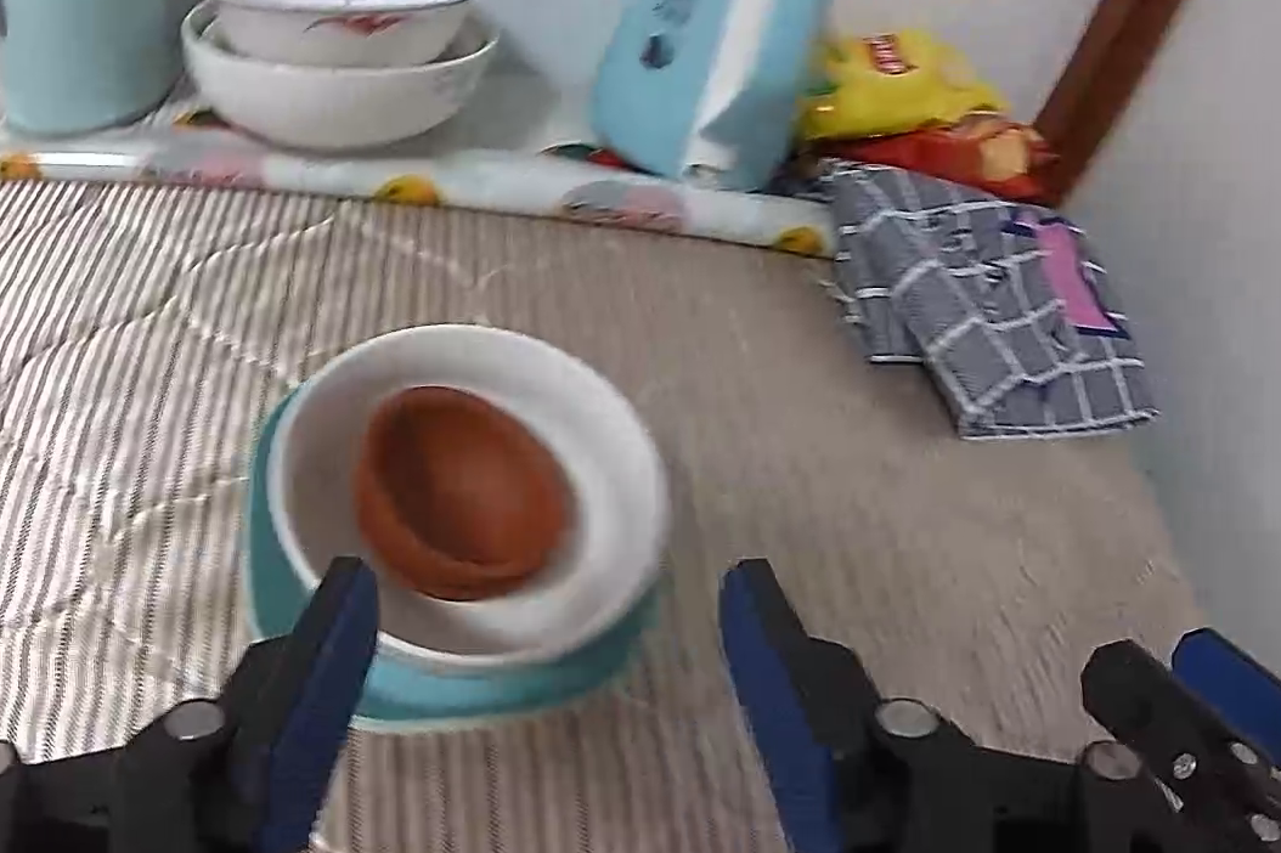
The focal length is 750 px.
If a gripper is opened to exactly fit the small brown bowl at (x=463, y=502) and then used on the grey checked cloth at (x=942, y=282), would the opening be too narrow or too wide? Return JSON.
Answer:
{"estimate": "too narrow"}
Which side should I shove the grey checked cloth at (x=942, y=282) from, left or right, so it slides out of the frame across the closer side edge? Return JSON.
Answer:
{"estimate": "left"}
If you could just squeeze the grey checked cloth at (x=942, y=282) through an opening, would the small brown bowl at (x=463, y=502) make it through that same opening? Return JSON.
Answer:
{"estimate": "yes"}
